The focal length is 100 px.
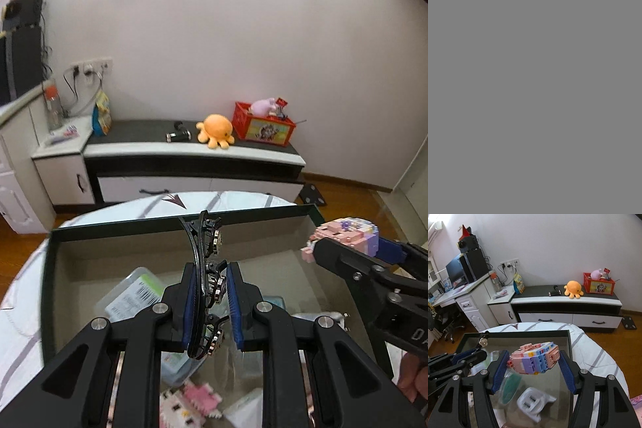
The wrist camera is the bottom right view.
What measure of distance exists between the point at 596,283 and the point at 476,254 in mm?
1334

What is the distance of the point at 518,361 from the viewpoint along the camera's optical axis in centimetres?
9.0

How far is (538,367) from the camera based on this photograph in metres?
0.082

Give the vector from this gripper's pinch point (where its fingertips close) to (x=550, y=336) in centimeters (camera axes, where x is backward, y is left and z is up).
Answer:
(-7.8, -3.4, 1.2)

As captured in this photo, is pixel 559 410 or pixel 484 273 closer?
pixel 559 410

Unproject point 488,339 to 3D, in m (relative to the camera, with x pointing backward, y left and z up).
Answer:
(-0.238, 0.120, -0.047)

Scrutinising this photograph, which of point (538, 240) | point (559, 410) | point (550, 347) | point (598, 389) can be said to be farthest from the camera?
point (538, 240)

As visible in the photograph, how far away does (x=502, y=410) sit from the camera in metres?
0.134

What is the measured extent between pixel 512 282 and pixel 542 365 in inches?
51.74

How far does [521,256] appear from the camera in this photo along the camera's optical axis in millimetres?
995

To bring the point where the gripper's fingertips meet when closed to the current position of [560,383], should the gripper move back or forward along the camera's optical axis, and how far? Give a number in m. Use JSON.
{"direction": "forward", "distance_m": 0.037}

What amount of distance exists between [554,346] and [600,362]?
5.92 inches

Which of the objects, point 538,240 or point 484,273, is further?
point 484,273

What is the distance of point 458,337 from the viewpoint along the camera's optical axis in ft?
4.606

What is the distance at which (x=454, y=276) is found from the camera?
1088 mm

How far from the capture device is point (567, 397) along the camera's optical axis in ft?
0.453

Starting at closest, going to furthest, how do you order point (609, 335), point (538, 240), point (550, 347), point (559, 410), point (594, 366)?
1. point (550, 347)
2. point (559, 410)
3. point (594, 366)
4. point (538, 240)
5. point (609, 335)

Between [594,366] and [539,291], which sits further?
[539,291]

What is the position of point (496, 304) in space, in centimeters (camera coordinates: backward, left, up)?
(-106.9, 42.5, 18.5)

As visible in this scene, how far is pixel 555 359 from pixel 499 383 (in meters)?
0.058

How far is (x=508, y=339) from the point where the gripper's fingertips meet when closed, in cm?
11.6

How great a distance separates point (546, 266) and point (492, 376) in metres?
1.185

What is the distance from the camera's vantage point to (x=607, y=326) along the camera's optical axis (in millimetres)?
927

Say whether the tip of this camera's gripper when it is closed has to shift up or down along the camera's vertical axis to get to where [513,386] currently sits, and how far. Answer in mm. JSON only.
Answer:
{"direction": "down", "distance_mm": 66}

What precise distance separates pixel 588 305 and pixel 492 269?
1.225 m

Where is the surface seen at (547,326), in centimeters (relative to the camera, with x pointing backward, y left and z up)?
(-28.2, -3.4, -1.5)

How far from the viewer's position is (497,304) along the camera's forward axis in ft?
3.508
